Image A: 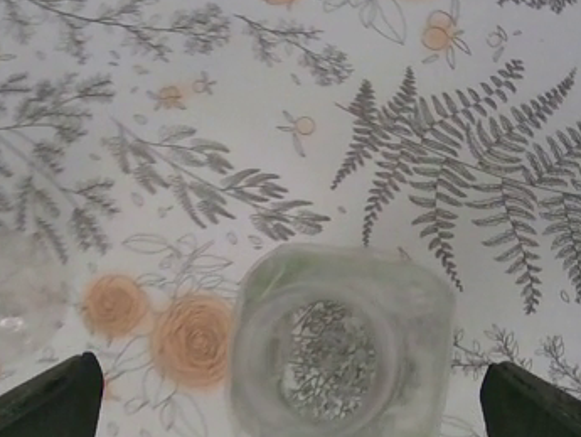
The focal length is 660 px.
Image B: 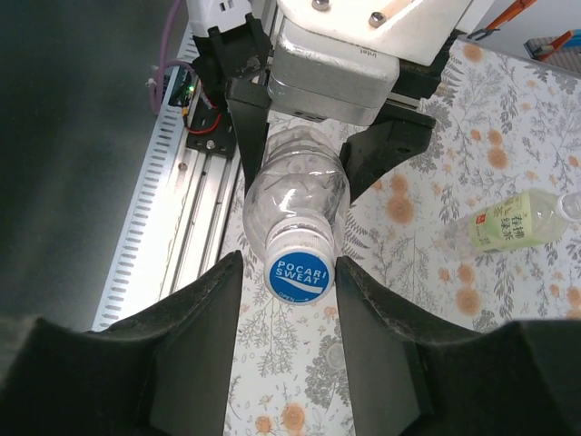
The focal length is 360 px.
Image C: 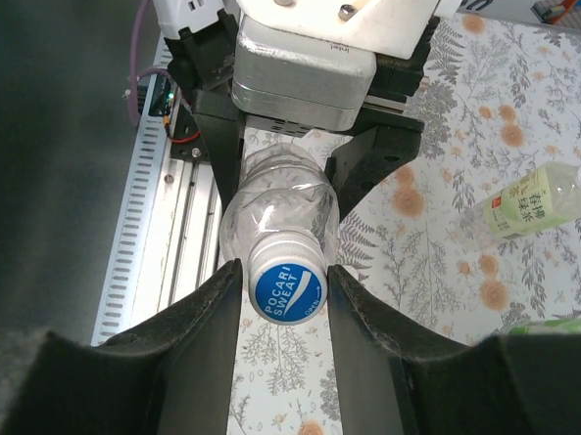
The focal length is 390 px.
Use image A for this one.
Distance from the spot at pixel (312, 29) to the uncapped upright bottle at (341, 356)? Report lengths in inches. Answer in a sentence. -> The direct distance between the uncapped upright bottle at (341, 356) and the spot at pixel (312, 29) works out to 5.7 inches.
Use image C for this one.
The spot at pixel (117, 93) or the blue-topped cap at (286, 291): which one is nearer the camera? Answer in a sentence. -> The nearer to the camera, of the spot at pixel (117, 93) and the blue-topped cap at (286, 291), is the blue-topped cap at (286, 291).
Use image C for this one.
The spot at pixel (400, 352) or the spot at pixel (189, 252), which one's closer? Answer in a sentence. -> The spot at pixel (189, 252) and the spot at pixel (400, 352) differ in depth, and the closer of them is the spot at pixel (400, 352).
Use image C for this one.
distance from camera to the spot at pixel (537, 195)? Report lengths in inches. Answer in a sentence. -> The distance from the camera to the spot at pixel (537, 195) comes out to 15.8 inches.
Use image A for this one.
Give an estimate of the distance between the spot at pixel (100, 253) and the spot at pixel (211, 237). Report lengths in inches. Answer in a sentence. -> From the spot at pixel (100, 253) to the spot at pixel (211, 237) it is 2.1 inches.
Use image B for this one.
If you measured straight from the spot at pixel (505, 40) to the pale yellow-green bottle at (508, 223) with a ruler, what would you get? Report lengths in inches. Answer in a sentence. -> The direct distance between the spot at pixel (505, 40) and the pale yellow-green bottle at (508, 223) works out to 20.7 inches.
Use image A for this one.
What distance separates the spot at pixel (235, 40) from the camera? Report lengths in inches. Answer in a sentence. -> The spot at pixel (235, 40) lies at roughly 12.1 inches from the camera.
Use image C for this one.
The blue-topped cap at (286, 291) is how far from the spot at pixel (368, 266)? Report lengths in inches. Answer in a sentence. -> The vector from the spot at pixel (368, 266) to the blue-topped cap at (286, 291) has a length of 15.5 inches.
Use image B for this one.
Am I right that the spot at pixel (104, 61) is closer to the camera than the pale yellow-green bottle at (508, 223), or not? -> nope
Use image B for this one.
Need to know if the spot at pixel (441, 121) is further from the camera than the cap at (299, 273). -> yep
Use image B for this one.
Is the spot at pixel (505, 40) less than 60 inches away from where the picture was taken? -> yep
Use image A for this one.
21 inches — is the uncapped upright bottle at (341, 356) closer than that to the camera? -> yep
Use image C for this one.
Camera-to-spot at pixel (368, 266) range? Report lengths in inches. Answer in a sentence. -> The spot at pixel (368, 266) lies at roughly 20.4 inches from the camera.
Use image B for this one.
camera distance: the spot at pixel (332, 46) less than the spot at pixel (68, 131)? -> yep
